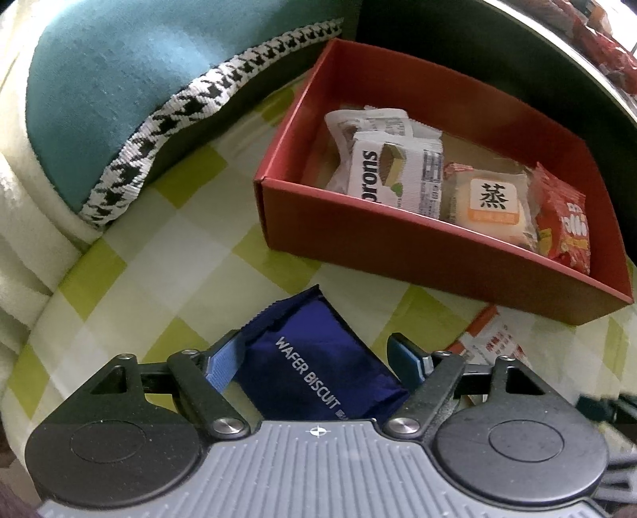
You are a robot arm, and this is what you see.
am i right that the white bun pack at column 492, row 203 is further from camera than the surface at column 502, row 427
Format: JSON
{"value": true}

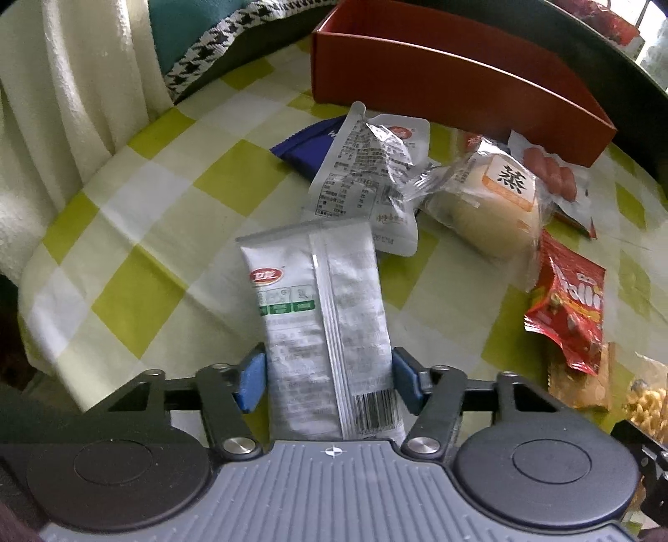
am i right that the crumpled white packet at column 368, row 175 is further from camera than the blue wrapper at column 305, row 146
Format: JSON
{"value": false}

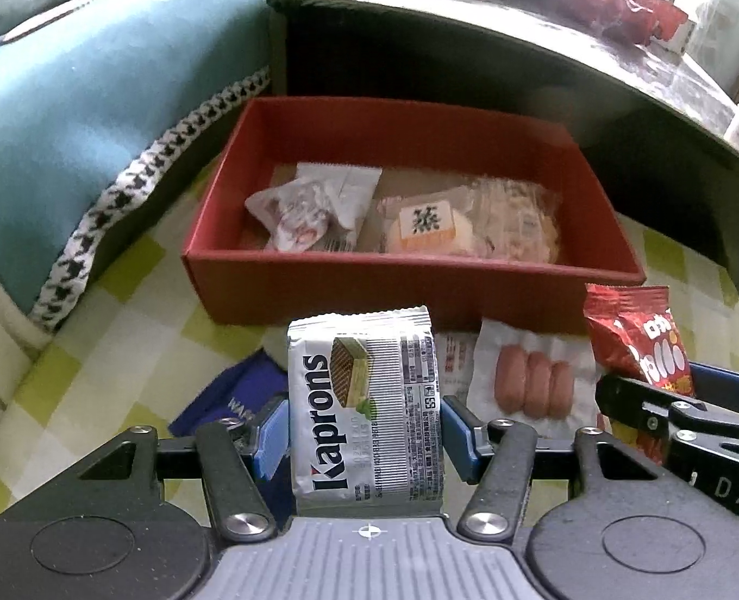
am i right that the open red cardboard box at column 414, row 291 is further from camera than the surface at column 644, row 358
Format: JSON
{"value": true}

